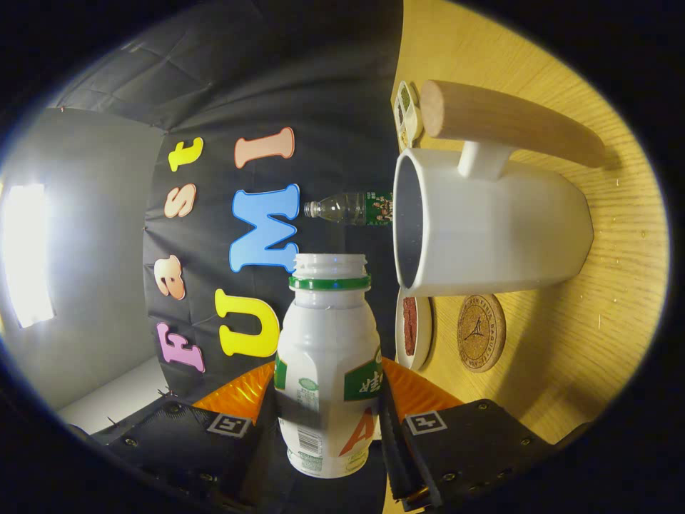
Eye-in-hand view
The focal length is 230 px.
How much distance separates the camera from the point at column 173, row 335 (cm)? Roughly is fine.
About 92 centimeters

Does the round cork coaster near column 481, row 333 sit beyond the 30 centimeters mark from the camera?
No

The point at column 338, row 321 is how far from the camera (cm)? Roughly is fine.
About 9 centimeters

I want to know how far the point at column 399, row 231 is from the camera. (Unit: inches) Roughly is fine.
About 5 inches

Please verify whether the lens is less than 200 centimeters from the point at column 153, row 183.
Yes

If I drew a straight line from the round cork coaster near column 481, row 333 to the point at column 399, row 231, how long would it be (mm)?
About 120 millimeters

